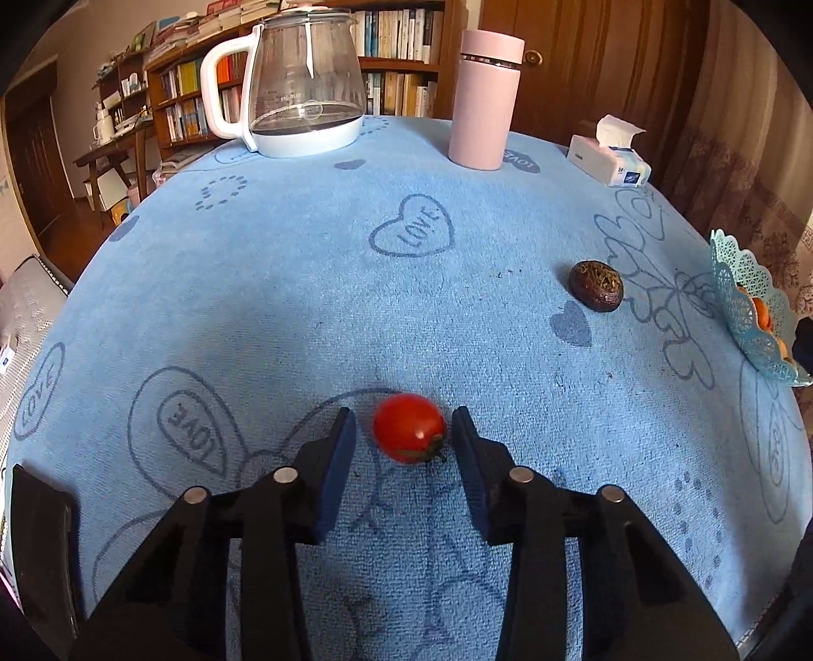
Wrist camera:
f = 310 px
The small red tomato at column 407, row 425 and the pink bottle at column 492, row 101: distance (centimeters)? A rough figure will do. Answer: about 31 centimeters
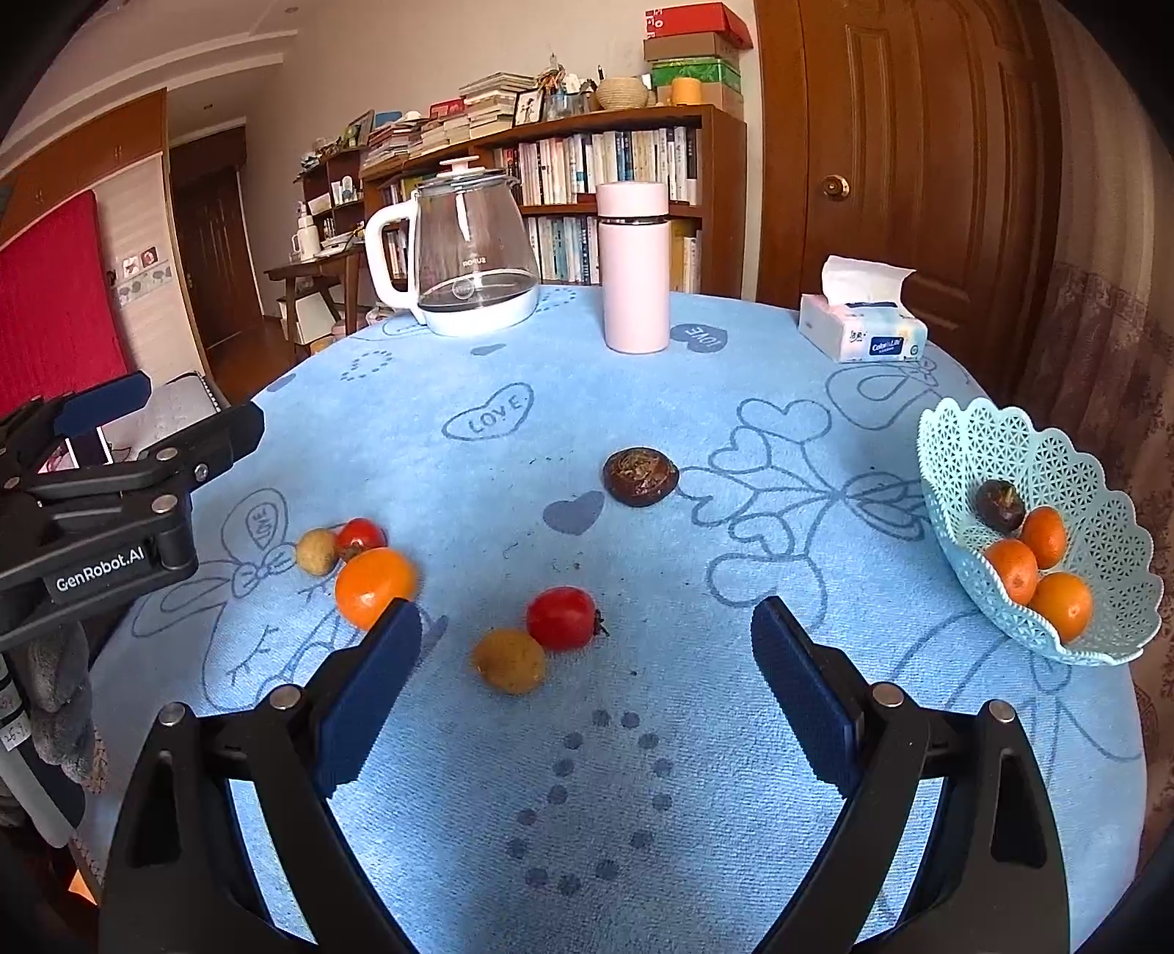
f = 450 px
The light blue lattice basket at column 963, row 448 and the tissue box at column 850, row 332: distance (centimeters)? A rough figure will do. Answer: about 18 centimeters
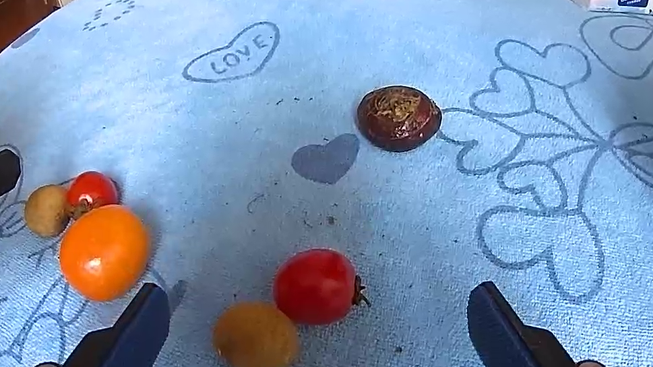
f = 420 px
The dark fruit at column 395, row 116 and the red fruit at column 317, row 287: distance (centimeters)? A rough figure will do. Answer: about 10 centimeters
